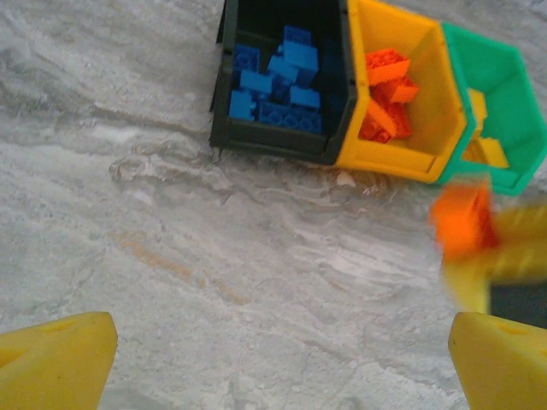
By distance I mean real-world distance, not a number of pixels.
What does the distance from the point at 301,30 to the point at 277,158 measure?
0.16 meters

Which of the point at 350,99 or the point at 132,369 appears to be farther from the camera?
the point at 350,99

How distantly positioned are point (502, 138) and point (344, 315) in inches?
11.91

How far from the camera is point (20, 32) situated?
0.30m

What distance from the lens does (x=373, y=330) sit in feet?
1.01

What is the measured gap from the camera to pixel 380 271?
1.089 ft

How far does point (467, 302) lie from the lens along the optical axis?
174mm

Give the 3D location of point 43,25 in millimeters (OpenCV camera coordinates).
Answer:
(-219, -168, 310)

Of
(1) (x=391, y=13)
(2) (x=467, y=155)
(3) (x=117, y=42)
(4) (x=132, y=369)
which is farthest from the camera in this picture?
(2) (x=467, y=155)

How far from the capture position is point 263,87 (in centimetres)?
32.2

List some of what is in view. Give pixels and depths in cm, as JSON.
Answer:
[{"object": "yellow-orange bin", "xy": [432, 85], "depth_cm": 36.5}]

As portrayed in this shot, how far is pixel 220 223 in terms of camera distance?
0.30m

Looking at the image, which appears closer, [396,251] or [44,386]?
[44,386]

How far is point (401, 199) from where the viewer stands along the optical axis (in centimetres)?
37.2

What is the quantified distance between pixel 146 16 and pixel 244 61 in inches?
4.57

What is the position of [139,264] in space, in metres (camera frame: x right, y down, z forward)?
(-0.109, 0.047, 0.265)

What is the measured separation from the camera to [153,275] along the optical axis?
0.27m

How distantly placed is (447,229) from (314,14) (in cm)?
28.9
